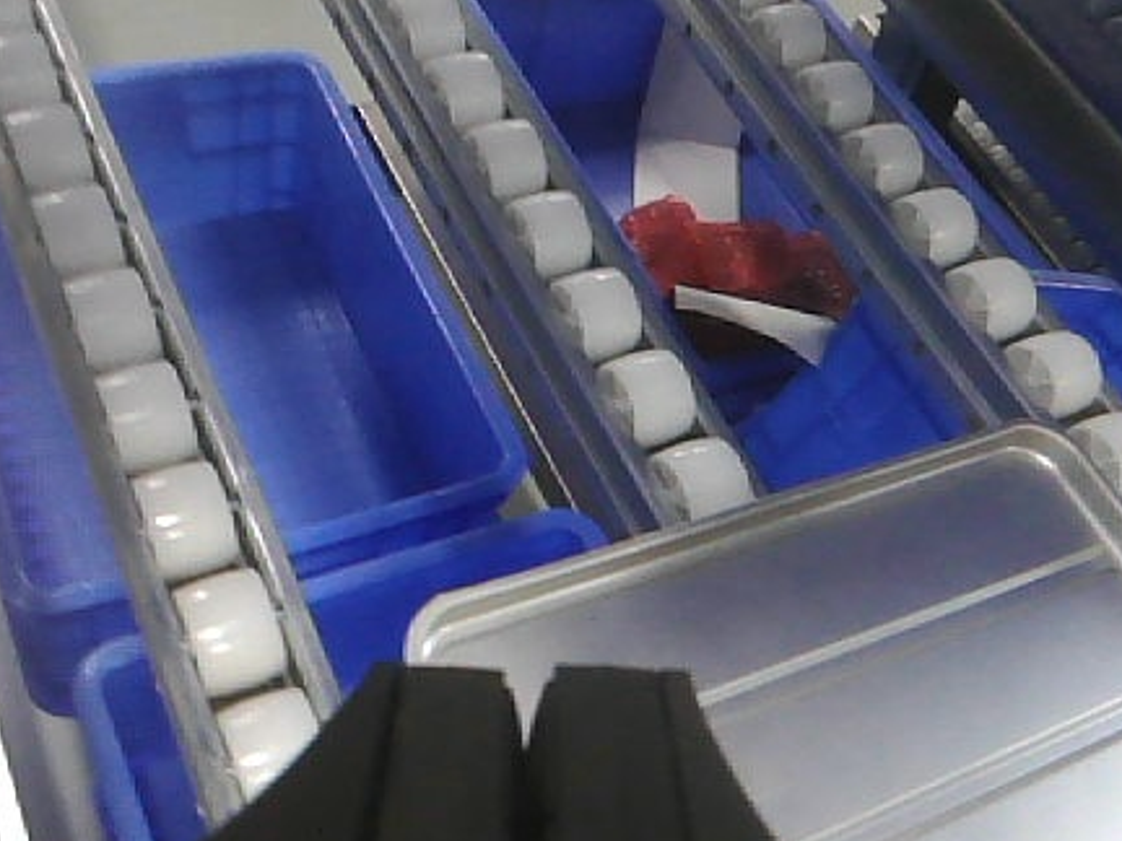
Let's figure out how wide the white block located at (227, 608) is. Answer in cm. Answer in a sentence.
The physical width of the white block located at (227, 608) comes out to 2.3 cm.

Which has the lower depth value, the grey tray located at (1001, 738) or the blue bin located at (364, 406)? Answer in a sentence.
In this photo, of the grey tray located at (1001, 738) and the blue bin located at (364, 406), the one closer to the camera is the grey tray.

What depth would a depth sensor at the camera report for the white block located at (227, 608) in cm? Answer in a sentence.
The white block located at (227, 608) appears at a camera distance of 33.0 cm.

